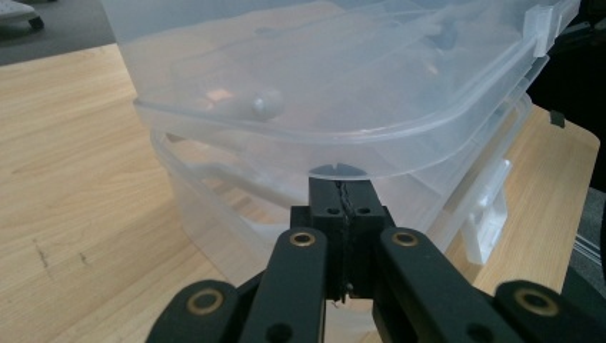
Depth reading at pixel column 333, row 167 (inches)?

3.9 in.

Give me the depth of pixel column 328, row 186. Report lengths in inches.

3.8 in.

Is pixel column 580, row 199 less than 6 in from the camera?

No.

